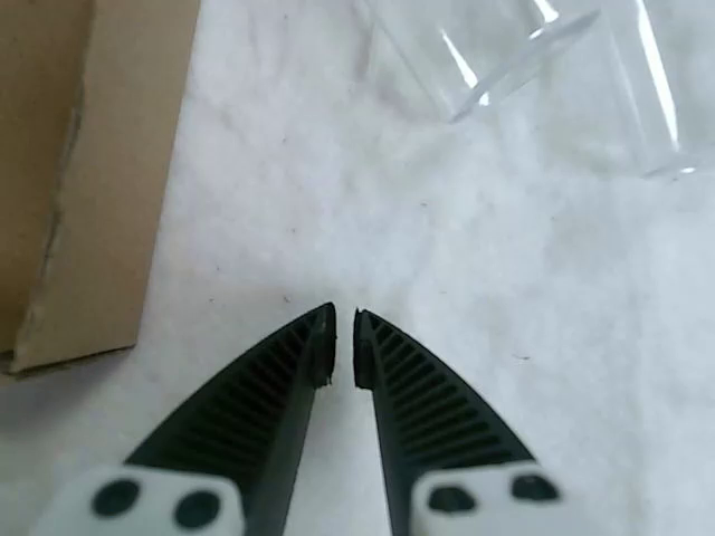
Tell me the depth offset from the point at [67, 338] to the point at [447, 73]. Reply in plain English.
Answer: Close to 7.0cm.
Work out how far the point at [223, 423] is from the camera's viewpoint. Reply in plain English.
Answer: That's 9.4cm.
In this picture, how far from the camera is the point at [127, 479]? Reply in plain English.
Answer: The depth is 7.7cm.
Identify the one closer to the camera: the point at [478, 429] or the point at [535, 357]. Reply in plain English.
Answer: The point at [478, 429], by the look of it.
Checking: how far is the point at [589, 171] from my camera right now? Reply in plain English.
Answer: Approximately 18.6cm.
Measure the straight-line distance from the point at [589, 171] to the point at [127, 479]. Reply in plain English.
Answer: It's about 17.5cm.
